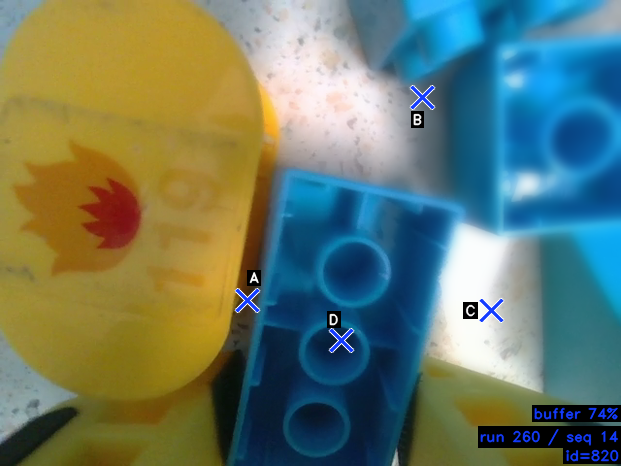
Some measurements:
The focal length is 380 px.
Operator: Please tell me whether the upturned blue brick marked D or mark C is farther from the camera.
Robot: Looks like mark C.
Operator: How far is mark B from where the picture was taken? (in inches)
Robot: Looks like 3.3 inches.
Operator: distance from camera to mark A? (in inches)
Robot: Estimated at 3.6 inches.
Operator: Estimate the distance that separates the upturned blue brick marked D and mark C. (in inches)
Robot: Roughly 1.7 inches in a straight line.
